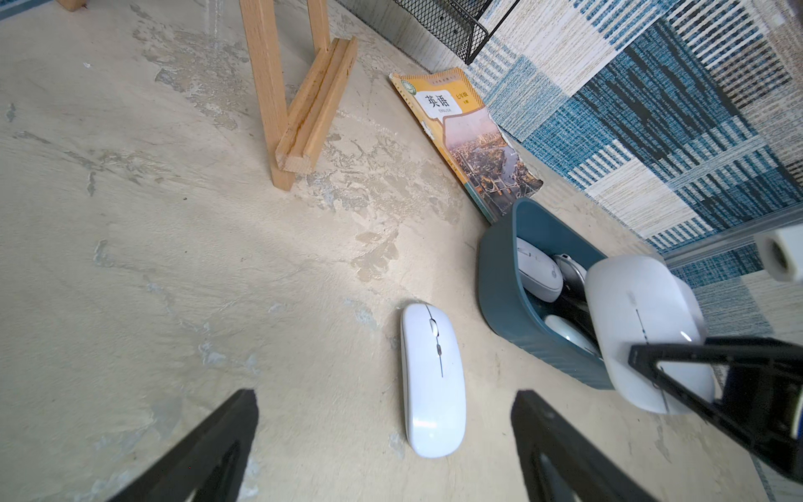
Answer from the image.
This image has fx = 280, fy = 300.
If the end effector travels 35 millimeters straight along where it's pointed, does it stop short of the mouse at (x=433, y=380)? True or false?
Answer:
true
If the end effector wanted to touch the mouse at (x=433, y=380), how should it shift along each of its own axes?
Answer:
3.4 centimeters right, 9.8 centimeters down and 8.6 centimeters forward
